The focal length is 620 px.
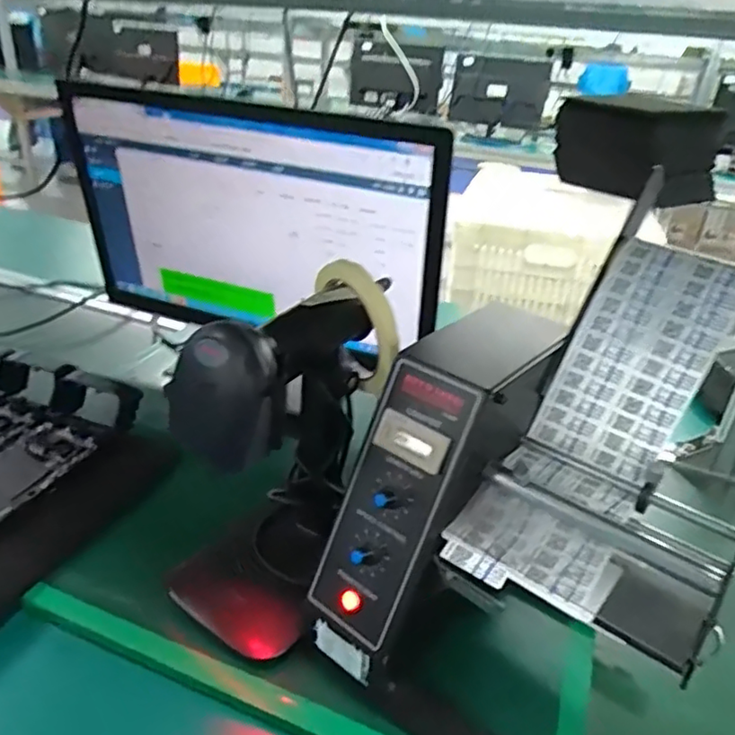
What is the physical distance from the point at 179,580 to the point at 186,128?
0.448 meters

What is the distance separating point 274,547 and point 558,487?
0.800 feet

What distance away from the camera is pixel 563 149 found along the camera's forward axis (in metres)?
1.910

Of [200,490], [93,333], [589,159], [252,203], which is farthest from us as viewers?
[589,159]

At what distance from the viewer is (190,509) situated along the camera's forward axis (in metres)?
0.551

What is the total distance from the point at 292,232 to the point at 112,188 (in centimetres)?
21.9

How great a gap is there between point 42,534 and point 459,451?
0.368 meters

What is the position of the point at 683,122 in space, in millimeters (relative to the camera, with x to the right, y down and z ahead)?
(872, -676, 1700)

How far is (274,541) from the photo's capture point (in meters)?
0.514

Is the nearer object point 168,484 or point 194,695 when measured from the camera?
point 194,695

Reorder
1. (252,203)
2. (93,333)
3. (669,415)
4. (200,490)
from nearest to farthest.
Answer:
(669,415) → (200,490) → (252,203) → (93,333)

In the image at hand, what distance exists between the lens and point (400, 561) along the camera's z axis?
1.274 feet

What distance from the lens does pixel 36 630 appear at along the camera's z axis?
1.495ft

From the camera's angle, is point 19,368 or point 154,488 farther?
point 19,368

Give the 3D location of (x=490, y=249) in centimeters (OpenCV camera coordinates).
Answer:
(28.9, -27.9, 145.3)

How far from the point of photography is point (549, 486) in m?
0.393

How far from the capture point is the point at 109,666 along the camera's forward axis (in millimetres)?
444

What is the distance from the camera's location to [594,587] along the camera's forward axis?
0.343m

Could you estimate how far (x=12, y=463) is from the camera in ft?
1.840

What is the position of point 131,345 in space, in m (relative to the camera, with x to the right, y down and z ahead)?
(-0.337, -0.031, 0.879)

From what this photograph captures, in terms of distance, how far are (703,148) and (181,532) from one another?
1746 millimetres

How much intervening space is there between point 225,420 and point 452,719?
0.247m

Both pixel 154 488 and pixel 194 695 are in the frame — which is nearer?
pixel 194 695
